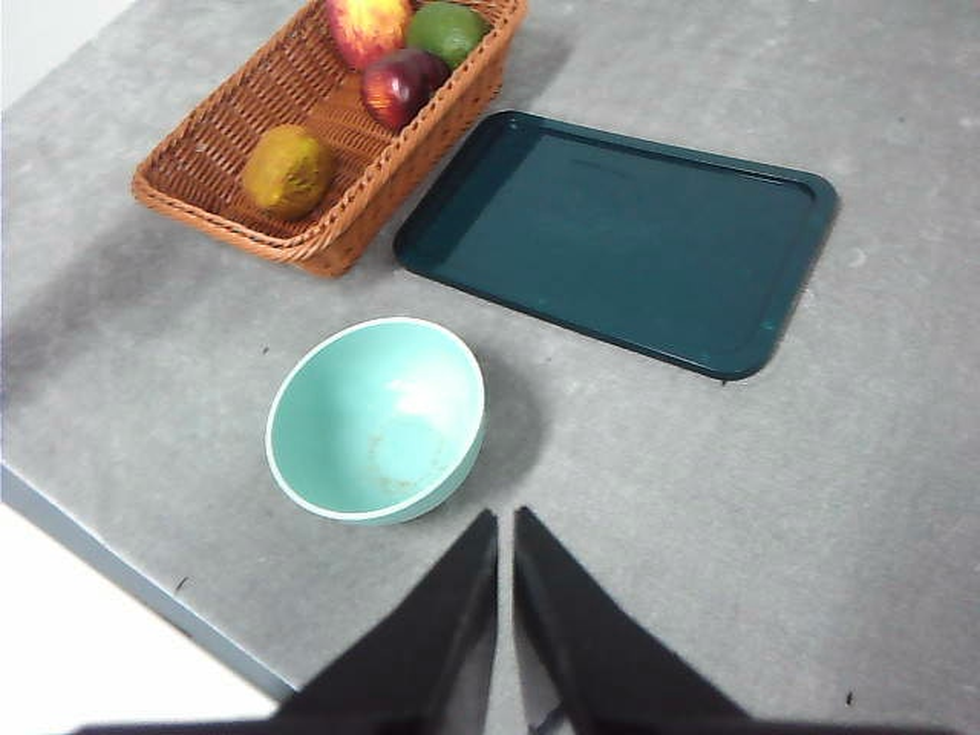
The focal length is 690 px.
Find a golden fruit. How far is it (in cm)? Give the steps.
Position in the image: (287, 170)
Edges: (261, 212), (313, 134)
Size in pixels = sqrt((313 - 261)^2 + (212 - 134)^2) = 94 px
Actual size ≈ 6.6 cm
Distance = focal length * actual size / size in pixels = 690 * 6.6 / 94 = 48.4 cm
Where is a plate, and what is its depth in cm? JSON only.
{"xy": [628, 236], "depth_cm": 45.6}
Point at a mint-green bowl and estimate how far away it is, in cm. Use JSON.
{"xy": [378, 418], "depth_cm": 42.2}
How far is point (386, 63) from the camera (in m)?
0.498
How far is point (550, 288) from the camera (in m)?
0.446
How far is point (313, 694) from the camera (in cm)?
7.0
